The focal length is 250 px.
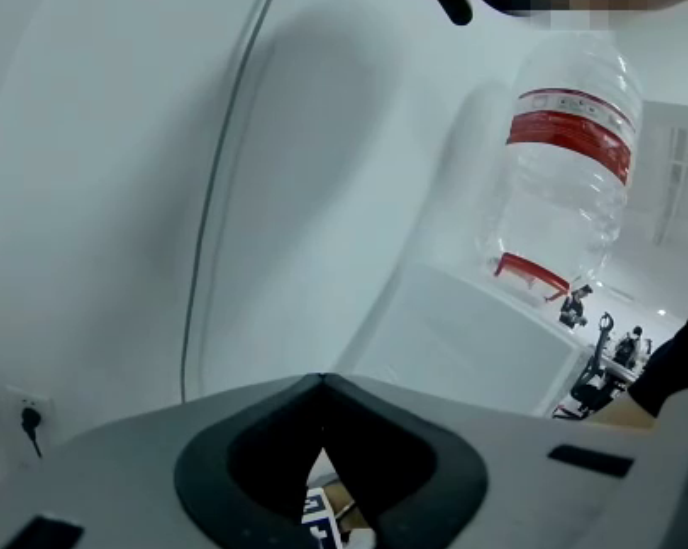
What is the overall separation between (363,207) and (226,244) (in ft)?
0.64

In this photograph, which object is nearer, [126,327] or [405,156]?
[126,327]

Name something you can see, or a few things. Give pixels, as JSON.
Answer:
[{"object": "large water bottle", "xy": [561, 171]}]

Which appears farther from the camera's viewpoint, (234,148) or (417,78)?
(417,78)

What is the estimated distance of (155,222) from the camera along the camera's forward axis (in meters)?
0.24

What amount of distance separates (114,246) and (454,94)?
21.64 inches

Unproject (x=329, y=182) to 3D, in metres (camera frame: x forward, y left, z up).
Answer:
(0.323, 0.018, 0.122)

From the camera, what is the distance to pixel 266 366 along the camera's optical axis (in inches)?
15.45

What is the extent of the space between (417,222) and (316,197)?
187mm

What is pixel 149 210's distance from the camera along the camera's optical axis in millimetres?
234

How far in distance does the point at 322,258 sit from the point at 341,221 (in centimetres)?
5.9

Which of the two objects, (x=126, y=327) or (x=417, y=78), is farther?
(x=417, y=78)

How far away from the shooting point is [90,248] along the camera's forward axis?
213mm

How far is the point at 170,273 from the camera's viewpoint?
0.889 feet

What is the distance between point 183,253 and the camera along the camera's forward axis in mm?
271

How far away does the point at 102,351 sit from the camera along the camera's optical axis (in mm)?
258

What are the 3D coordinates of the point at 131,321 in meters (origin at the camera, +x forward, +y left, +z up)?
(0.265, 0.271, -0.065)

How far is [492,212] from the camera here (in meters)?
0.42
